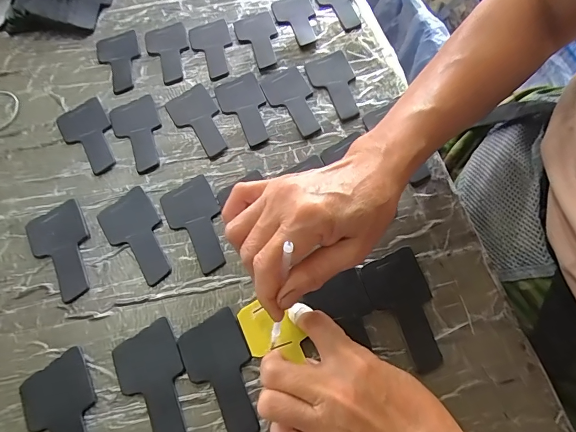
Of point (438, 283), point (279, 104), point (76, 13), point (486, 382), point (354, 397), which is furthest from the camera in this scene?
point (76, 13)

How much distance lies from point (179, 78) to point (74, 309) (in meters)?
0.250

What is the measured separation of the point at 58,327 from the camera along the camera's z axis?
29.7 cm

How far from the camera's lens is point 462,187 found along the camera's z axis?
381 mm

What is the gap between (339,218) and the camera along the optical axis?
0.726 feet

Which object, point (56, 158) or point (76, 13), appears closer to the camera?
point (56, 158)

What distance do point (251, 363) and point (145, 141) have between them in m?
0.233

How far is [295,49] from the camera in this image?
0.421 metres

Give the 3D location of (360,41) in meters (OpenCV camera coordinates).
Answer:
(0.081, -0.195, 0.426)

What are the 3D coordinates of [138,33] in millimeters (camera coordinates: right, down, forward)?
(-172, -210, 439)

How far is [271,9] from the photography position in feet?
1.486

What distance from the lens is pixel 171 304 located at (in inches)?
11.99

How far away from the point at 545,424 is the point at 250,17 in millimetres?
477

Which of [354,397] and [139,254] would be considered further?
[139,254]

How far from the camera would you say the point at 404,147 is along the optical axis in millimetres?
255

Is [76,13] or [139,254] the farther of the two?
[76,13]

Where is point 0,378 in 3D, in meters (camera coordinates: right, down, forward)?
(-0.212, 0.120, 0.281)

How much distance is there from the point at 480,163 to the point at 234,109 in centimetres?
25.0

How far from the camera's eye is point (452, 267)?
0.309 metres

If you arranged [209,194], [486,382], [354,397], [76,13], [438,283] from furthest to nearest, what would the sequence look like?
[76,13] > [209,194] > [438,283] > [486,382] > [354,397]

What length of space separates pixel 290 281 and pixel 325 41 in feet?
1.013

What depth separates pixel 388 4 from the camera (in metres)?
0.817

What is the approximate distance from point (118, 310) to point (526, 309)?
1.093ft
